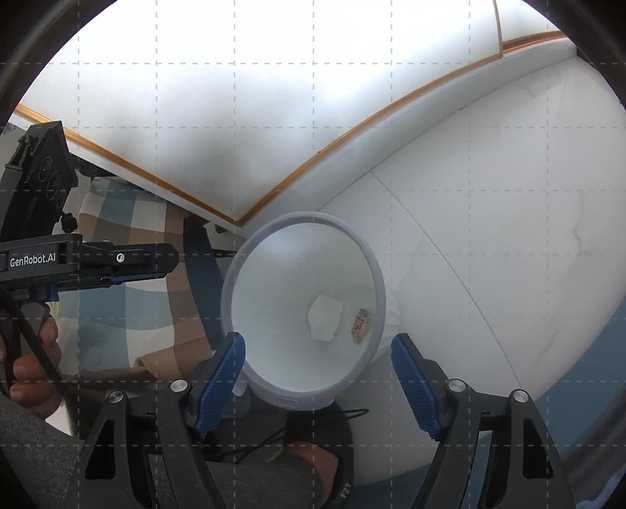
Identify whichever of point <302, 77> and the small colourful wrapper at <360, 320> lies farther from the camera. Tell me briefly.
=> The small colourful wrapper at <360, 320> lies farther out.
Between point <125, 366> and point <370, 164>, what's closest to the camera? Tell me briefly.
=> Going with point <125, 366>.
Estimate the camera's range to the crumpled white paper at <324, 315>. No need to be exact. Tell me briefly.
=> That's 41 cm.
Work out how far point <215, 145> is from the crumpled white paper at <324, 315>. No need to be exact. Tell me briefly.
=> I'd say 33 cm.
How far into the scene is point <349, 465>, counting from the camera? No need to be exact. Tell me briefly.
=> Close to 32 cm.
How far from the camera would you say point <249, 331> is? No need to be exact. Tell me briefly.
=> Maybe 30 cm.
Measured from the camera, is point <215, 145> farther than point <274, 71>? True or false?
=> true
